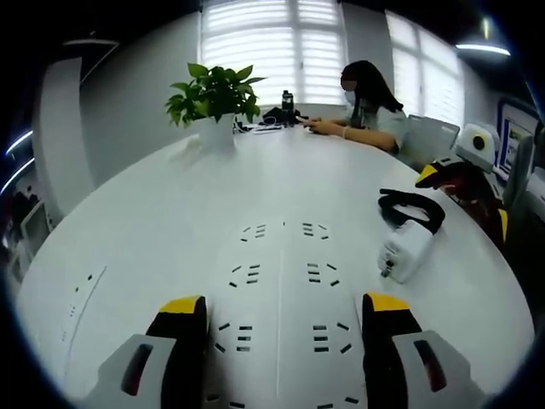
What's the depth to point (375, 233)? Approx. 18.3 cm
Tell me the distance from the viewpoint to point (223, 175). Approx. 35.5 cm
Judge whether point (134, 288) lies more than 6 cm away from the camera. Yes
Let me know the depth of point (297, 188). Approx. 28.2 cm
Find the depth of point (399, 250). Approx. 11.6 cm
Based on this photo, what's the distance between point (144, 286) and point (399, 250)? Approx. 23.3 cm
